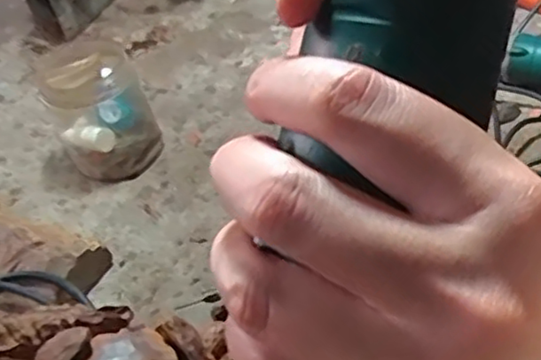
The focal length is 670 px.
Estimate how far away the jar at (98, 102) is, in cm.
70.4
